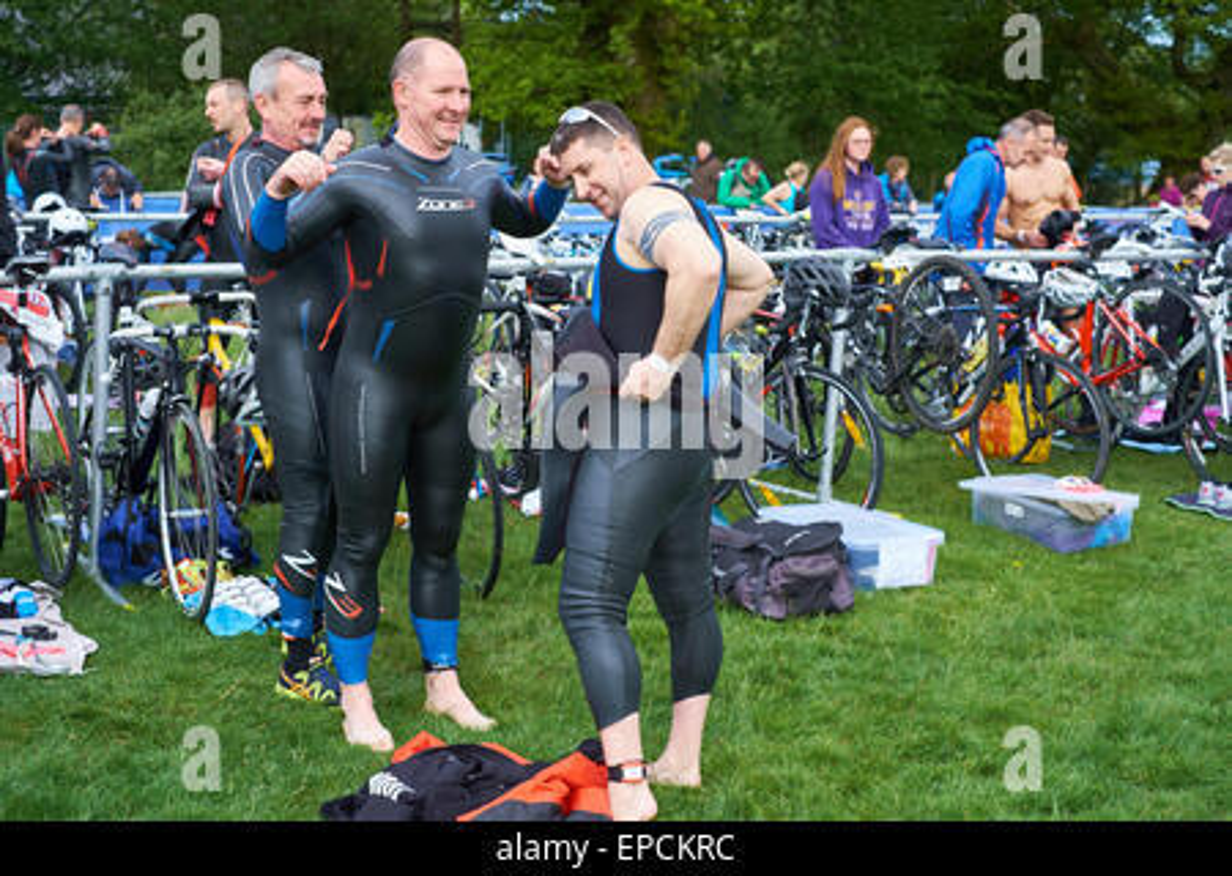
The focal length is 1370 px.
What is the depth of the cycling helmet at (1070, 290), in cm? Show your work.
Edges: (1040, 286), (1100, 286)
Physical span ≈ 37.9 cm
Apparent span = 1100 - 1040 = 60 px
Distance = focal length * physical span / apparent span = 1370 * 37.9 / 60 = 865.4 cm
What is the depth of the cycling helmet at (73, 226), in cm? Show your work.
Edges: (48, 226), (92, 226)
Physical span ≈ 20.5 cm
Apparent span = 92 - 48 = 44 px
Distance = focal length * physical span / apparent span = 1370 * 20.5 / 44 = 638.3 cm
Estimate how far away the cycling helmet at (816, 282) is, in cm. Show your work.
Edges: (784, 277), (850, 286)
Physical span ≈ 37.9 cm
Apparent span = sqrt((850 - 784)^2 + (286 - 277)^2) = 67 px
Distance = focal length * physical span / apparent span = 1370 * 37.9 / 67 = 775.0 cm
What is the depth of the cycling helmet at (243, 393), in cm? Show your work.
Edges: (242, 367), (242, 422)
Physical span ≈ 27.8 cm
Apparent span = 422 - 367 = 55 px
Distance = focal length * physical span / apparent span = 1370 * 27.8 / 55 = 692.5 cm
